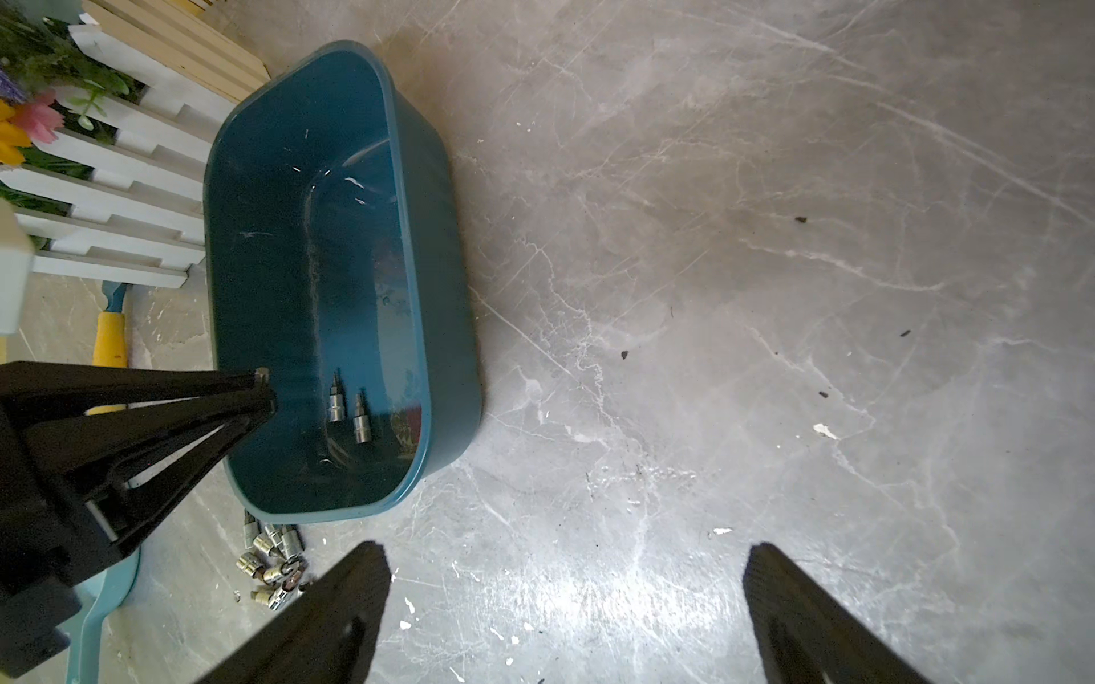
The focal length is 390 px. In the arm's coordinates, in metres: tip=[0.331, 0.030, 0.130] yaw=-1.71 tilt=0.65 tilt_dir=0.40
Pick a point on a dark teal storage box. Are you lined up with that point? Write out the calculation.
Dark teal storage box: at (336, 264)
Going straight down, the gripper lands at: (643, 458)
Gap right in the image ≈ -0.232 m
Gap up in the image ≈ 0.122 m
Image right, in the arm's axes = (cos(yaw), sin(yaw)) = (cos(-1.71), sin(-1.71)) = (-0.139, -0.990)
Image up, in the arm's axes = (-sin(yaw), cos(yaw)) = (0.990, -0.139)
Move = gap right * image right + gap up * image up = -0.232 * (-0.139, -0.990) + 0.122 * (0.990, -0.139) = (0.153, 0.213) m
Goal = tip + move = (0.331, 0.030) + (0.153, 0.213) = (0.484, 0.243) m
Length of the move = sqrt(0.153^2 + 0.213^2) = 0.262 m
Lined up (within 0.02 m)? 0.262 >= 0.02, so no
